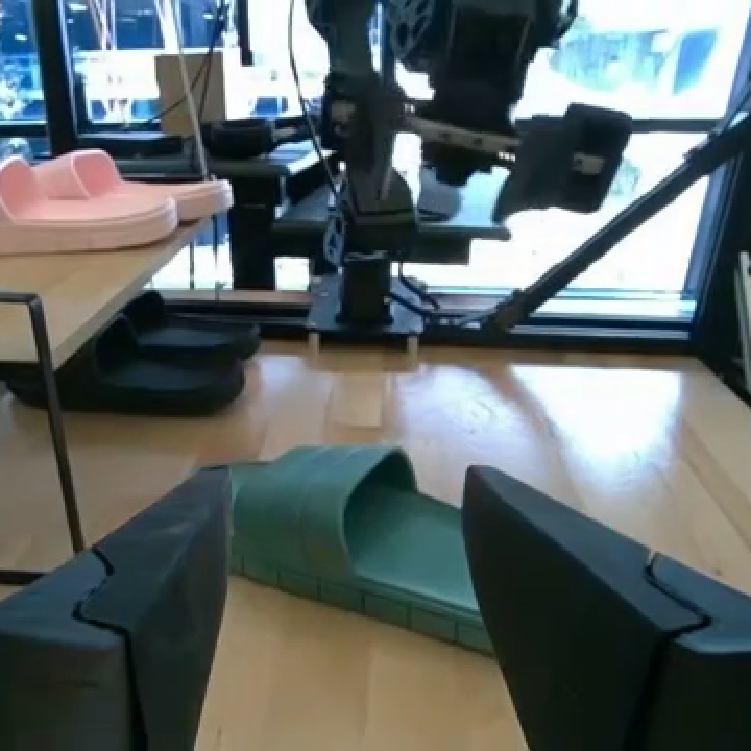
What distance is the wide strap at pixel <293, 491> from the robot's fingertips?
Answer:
About 27.8 cm from the wide strap at pixel <293, 491>.
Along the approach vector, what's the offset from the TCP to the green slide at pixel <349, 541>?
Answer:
Approximately 23.8 cm.
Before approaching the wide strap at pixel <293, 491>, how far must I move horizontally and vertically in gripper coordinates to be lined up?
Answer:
In the end effector's frame, pointing the fingers straight at the wide strap at pixel <293, 491> calls for a shift of 0.8 cm left and 13.4 cm down.
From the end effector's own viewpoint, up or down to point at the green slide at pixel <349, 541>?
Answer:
Nudge it down.
